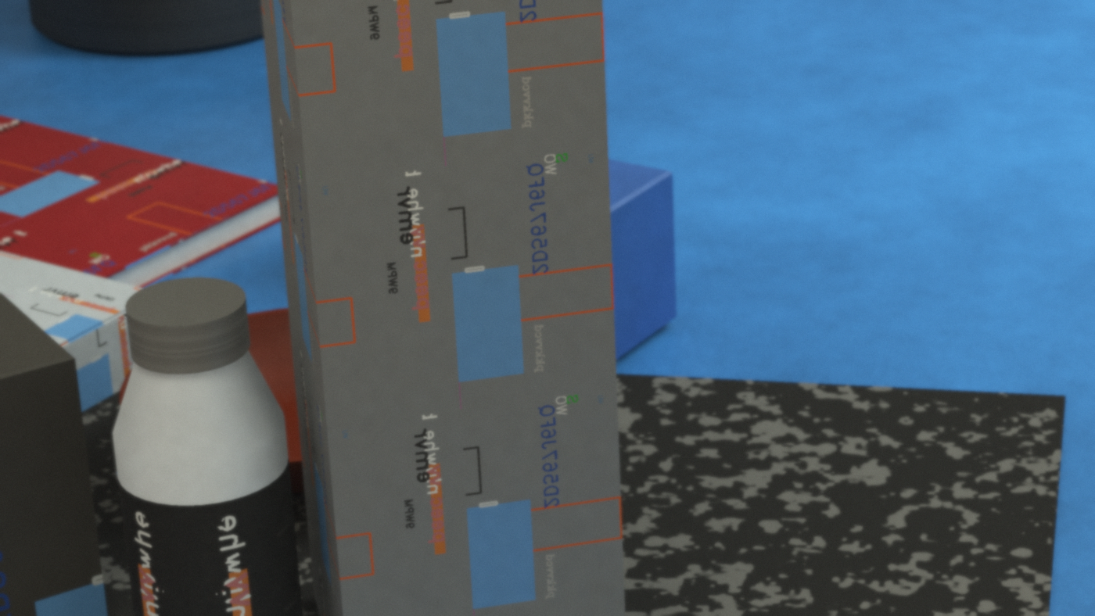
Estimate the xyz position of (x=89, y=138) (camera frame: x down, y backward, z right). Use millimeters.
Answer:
(-67, -1100, -182)

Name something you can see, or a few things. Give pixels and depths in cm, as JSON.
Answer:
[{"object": "bottle", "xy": [202, 460], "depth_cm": 68.6}]

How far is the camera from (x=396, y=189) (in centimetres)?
66.1

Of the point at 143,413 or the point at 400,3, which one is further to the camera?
the point at 143,413

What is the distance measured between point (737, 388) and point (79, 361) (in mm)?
212

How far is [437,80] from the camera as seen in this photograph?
0.65 m

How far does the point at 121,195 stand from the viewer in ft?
3.42

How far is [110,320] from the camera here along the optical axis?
900 mm

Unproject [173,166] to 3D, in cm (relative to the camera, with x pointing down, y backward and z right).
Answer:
(-5.4, -106.8, -14.4)

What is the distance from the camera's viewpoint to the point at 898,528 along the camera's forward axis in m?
0.80

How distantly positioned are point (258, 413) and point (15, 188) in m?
0.39

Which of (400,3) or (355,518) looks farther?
(355,518)

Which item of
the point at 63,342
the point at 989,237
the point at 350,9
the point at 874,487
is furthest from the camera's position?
the point at 989,237

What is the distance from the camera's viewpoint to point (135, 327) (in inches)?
26.90

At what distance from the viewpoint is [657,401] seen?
34.84 inches

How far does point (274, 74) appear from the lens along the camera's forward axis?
696mm

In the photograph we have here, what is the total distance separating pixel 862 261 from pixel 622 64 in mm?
237

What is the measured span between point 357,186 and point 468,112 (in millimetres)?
31
